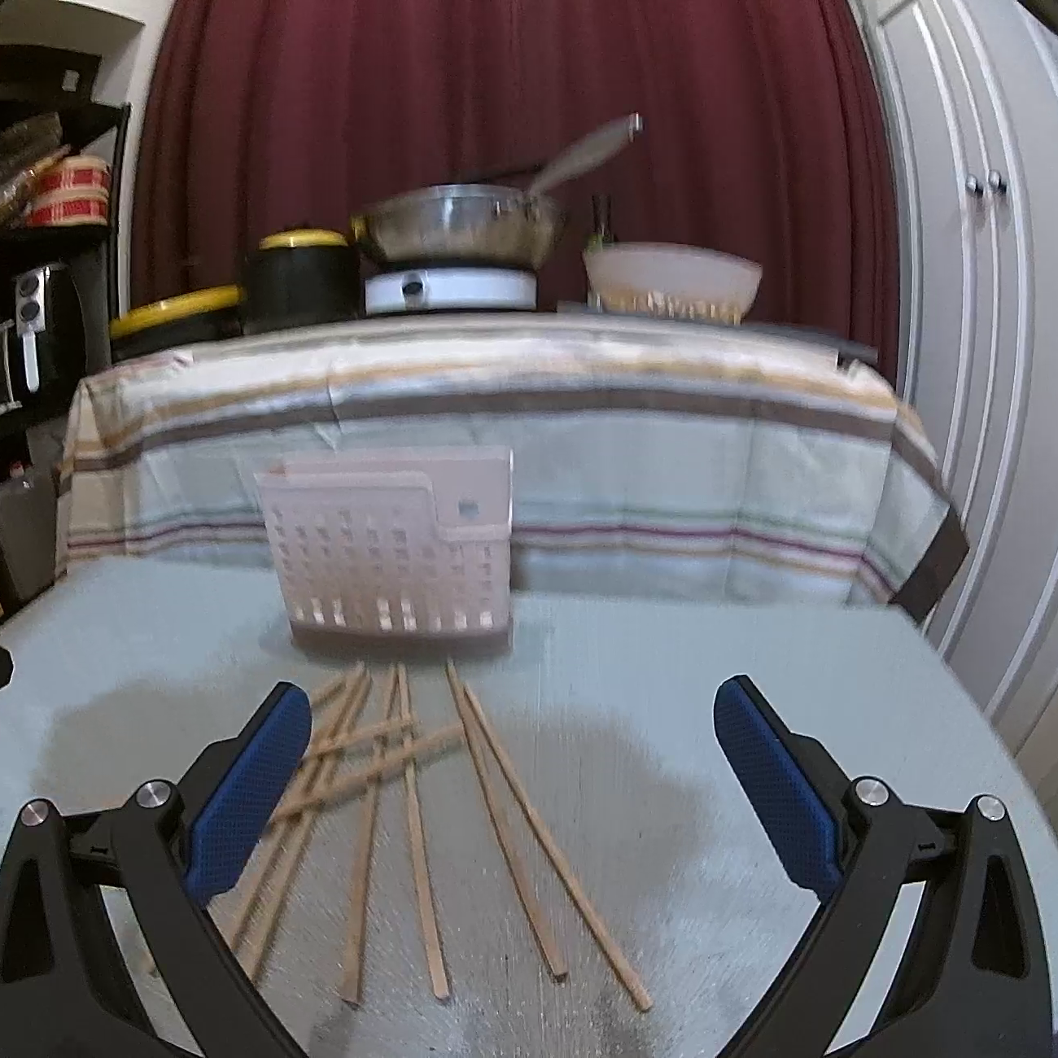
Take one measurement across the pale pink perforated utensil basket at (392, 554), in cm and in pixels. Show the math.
Physical span ≈ 14.6 cm
Edges: (385, 450), (385, 640)
Apparent span = 640 - 450 = 190 px
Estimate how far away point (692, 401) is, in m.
0.45
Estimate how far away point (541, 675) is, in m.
0.35
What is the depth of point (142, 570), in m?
0.49
